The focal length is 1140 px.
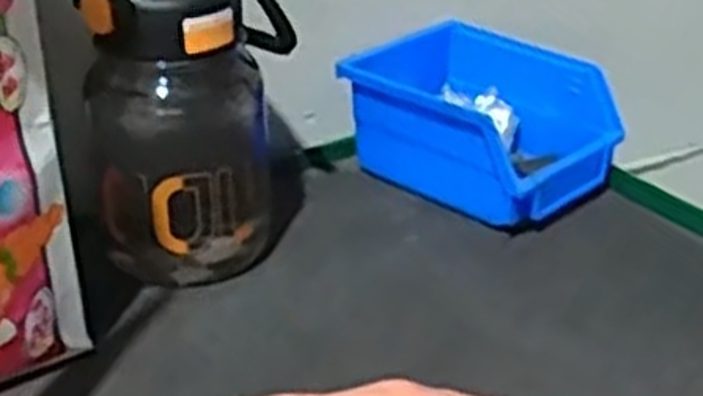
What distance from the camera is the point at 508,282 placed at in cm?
58.7

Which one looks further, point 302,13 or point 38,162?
point 302,13

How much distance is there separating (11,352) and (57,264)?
42mm

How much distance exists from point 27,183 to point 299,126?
10.58 inches

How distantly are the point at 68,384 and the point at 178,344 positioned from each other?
0.05 meters

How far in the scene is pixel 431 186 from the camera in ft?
2.18

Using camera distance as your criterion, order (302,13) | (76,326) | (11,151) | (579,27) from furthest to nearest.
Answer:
1. (579,27)
2. (302,13)
3. (76,326)
4. (11,151)

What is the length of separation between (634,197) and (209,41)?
0.883ft

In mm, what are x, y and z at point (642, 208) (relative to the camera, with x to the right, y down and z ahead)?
(169, 6, 655)

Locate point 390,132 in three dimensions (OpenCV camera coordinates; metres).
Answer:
(0.023, -0.038, 0.669)

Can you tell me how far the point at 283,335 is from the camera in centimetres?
55.0

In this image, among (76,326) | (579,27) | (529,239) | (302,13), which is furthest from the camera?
(579,27)

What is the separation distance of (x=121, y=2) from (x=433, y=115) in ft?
0.61

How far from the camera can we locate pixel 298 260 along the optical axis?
0.60 metres

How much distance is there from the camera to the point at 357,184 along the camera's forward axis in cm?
69.7

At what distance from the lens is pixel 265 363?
52.9 centimetres

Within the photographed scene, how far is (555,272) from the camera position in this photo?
1.953 feet

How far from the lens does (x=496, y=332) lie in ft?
1.78

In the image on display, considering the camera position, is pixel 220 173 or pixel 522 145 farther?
pixel 522 145

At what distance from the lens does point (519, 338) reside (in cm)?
54.0

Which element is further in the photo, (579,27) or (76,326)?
(579,27)

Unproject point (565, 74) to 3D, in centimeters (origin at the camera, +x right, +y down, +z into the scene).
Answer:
(12.7, -7.4, 67.4)

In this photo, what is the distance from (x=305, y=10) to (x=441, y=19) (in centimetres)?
9.3
